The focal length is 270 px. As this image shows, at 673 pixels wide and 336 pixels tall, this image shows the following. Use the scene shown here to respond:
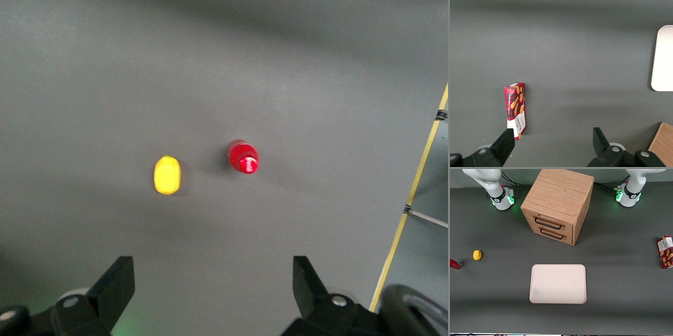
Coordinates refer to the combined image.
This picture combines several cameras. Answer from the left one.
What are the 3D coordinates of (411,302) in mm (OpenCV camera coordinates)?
(194, 141, 281)

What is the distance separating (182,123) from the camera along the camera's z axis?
1.832 ft

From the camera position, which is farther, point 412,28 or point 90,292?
point 412,28

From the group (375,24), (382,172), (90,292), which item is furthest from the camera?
(382,172)

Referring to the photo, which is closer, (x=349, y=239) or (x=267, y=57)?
(x=267, y=57)

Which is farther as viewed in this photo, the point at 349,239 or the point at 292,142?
the point at 349,239

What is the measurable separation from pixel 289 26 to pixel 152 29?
0.894 ft

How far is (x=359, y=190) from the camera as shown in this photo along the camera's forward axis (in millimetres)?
602

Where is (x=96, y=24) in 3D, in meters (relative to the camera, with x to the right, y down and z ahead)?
(-0.254, -0.280, 0.520)

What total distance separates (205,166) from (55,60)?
1.193 feet

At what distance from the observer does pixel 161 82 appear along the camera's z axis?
54.3cm

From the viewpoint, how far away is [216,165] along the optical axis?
57.6 centimetres

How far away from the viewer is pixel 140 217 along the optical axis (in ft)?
1.931

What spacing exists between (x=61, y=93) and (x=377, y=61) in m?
0.651

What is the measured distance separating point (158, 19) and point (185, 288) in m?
0.580

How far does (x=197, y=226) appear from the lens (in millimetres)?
598

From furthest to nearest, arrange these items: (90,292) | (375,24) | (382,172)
(382,172) → (375,24) → (90,292)

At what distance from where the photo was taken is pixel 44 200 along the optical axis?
1.877 feet

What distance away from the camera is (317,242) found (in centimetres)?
61.9

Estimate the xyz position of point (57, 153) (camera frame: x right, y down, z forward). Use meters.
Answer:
(-0.353, -0.032, 0.557)

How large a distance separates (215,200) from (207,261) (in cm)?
14.5

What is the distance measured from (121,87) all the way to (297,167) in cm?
40.3

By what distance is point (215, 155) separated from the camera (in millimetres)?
573
